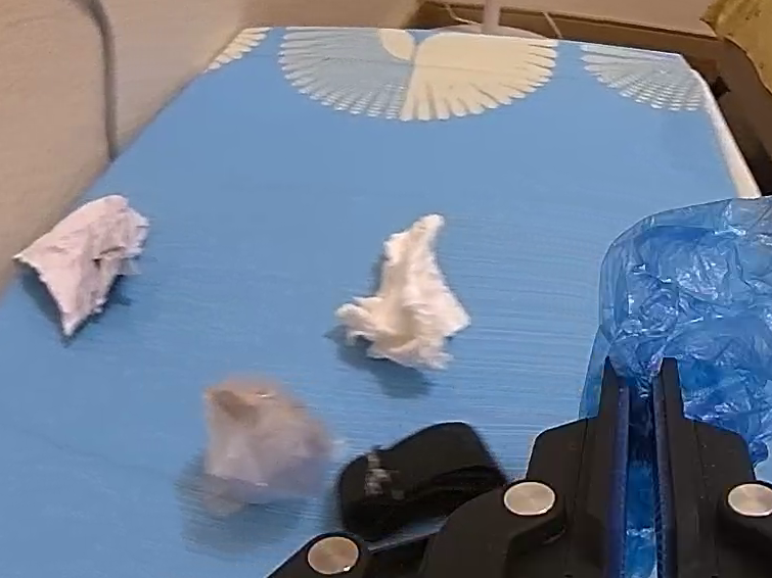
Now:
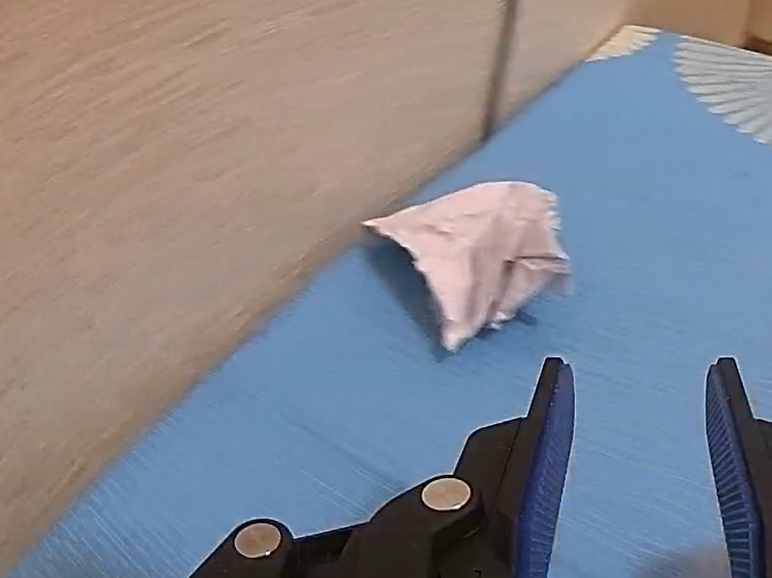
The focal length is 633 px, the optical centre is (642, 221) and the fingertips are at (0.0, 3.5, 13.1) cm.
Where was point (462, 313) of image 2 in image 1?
[73, 306]
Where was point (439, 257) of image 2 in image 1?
[57, 268]
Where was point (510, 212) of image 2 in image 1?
[98, 221]
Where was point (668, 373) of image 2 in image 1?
[232, 318]
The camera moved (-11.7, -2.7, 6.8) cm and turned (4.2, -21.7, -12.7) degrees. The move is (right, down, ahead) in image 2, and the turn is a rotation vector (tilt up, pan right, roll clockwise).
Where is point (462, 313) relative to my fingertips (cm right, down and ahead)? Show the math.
Match in image 1: (73, 306)
Lens distortion: too large to triangulate
Estimated depth ≈ 23.3 cm
Right of the camera ≈ -6.9 cm
Down from the camera ≈ 3.5 cm
Offset = (right, down, depth) − fingertips = (-6.9, 3.5, 23.3) − (0.0, 3.5, 13.1) = (-6.9, 0.0, 10.2) cm
Would closing now pinch that exact spot? no
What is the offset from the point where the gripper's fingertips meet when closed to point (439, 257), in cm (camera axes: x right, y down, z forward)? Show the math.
Match in image 1: (57, 268)
Lens distortion: too large to triangulate
Estimated depth ≈ 24.0 cm
Right of the camera ≈ -8.0 cm
Down from the camera ≈ 1.4 cm
Offset = (right, down, depth) − fingertips = (-8.0, 1.4, 24.0) − (0.0, 3.5, 13.1) = (-8.0, -2.1, 10.9) cm
Would closing now pinch that exact spot? no
